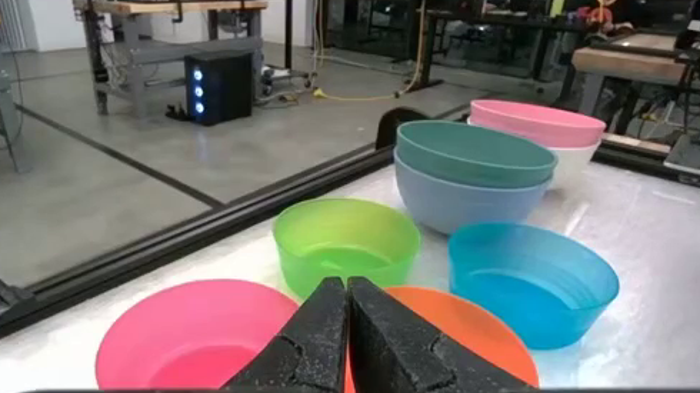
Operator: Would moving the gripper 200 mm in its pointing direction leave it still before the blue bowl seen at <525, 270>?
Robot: Yes.
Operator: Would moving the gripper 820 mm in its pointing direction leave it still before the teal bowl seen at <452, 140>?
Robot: No.
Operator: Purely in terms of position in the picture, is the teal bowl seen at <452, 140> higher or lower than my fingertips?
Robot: In the picture, the teal bowl seen at <452, 140> appears higher than the fingertips.
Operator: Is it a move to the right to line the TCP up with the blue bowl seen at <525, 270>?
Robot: Yes.
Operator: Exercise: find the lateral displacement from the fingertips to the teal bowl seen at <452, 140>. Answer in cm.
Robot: For the teal bowl seen at <452, 140>: 14.1 cm right.
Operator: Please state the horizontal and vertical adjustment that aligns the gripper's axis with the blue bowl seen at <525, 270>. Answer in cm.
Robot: To line the gripper up with the blue bowl seen at <525, 270> in its own frame, it should move 16.9 cm right and 11.3 cm down.
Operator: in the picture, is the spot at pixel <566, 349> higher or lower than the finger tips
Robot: In the picture, the spot at pixel <566, 349> appears lower than the finger tips.
